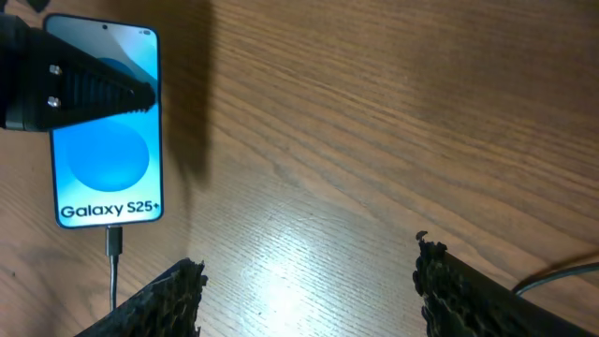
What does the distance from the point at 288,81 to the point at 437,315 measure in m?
0.225

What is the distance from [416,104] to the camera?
0.242m

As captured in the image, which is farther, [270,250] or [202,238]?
[202,238]

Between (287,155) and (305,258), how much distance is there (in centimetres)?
9.3

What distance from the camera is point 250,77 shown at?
28.3 centimetres

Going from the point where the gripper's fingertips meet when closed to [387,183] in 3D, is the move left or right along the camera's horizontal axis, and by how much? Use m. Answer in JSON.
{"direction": "right", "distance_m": 0.075}

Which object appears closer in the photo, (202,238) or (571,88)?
(571,88)

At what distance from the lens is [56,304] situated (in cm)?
36.4

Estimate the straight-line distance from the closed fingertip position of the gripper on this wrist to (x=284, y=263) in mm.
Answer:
190

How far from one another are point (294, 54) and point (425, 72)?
0.111 meters

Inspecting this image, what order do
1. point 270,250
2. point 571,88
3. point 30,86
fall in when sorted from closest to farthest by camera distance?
point 30,86, point 571,88, point 270,250

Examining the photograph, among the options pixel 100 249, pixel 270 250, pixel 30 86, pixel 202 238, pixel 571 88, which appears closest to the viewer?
pixel 30 86

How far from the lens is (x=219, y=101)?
293 mm

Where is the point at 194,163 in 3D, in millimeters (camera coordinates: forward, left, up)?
(302, 102, 4)

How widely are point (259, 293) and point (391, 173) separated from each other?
0.164m

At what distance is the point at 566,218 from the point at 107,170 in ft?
1.129

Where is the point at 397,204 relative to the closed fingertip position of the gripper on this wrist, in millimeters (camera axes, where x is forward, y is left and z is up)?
(153, -82, 4)

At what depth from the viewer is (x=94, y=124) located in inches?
9.11

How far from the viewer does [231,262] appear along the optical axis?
29.3 cm

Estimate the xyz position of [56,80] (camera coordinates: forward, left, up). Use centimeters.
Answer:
(19.8, 15.8, 5.7)

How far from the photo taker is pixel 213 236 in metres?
0.298

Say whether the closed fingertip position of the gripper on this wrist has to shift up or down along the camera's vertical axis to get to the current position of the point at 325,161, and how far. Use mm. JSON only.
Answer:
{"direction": "up", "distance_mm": 40}

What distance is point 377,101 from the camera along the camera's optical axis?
0.250 m

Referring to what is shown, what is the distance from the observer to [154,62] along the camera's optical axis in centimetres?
24.6

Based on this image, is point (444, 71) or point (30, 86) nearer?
point (30, 86)

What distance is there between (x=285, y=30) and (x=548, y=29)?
7.85 inches

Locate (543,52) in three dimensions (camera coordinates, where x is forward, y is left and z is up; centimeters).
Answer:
(21.6, -17.7, 8.2)
